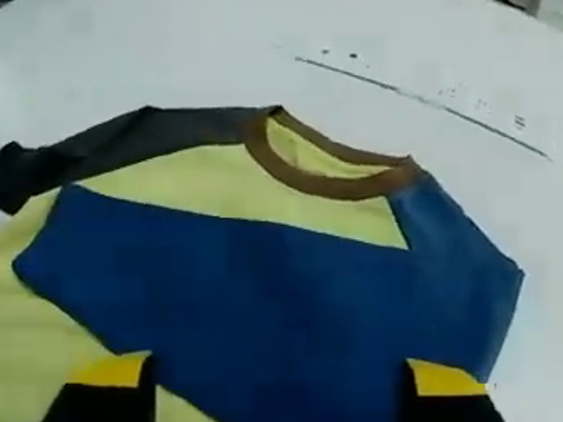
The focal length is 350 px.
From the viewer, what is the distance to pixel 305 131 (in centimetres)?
27.8

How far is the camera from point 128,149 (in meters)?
0.275

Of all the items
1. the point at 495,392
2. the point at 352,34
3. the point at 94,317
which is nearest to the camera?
the point at 495,392

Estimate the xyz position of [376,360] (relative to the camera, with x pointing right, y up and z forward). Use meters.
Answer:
(0.047, -0.075, 0.161)

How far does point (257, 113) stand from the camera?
297 mm

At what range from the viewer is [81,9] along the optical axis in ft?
2.024

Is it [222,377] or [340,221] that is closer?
[222,377]

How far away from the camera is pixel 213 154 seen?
0.864ft

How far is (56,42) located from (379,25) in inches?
21.53

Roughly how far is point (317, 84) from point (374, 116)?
0.237ft

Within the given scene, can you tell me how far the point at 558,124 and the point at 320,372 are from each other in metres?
0.367

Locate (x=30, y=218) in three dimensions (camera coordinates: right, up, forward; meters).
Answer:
(-0.195, -0.008, 0.226)

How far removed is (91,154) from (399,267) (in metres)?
0.258

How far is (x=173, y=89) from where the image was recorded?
34.0 cm

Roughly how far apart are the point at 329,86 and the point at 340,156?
112 mm

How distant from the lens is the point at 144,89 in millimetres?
344

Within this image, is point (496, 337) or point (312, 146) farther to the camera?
point (312, 146)

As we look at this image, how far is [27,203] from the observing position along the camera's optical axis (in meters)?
0.232

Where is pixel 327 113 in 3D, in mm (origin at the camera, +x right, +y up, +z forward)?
(41, 86, 304)

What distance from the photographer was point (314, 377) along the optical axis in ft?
0.519

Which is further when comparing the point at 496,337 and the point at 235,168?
the point at 235,168

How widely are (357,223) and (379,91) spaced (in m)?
0.173

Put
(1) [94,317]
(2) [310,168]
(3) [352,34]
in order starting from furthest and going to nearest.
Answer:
(3) [352,34], (2) [310,168], (1) [94,317]
